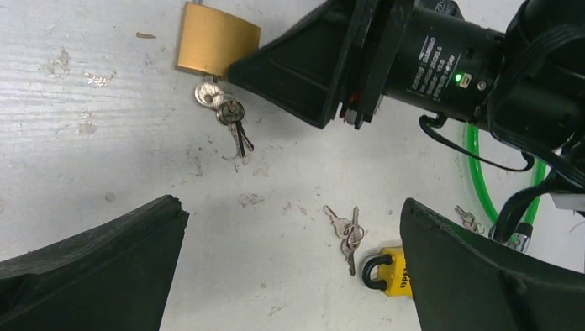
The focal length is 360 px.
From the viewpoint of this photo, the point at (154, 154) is 25.4 centimetres away.
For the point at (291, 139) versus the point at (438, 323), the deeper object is the point at (291, 139).
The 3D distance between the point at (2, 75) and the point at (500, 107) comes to 27.9 centimetres.
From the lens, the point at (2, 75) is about 20.9 centimetres away.
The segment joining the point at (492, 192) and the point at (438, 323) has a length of 42.5 centimetres.
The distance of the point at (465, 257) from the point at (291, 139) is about 23.1 centimetres.
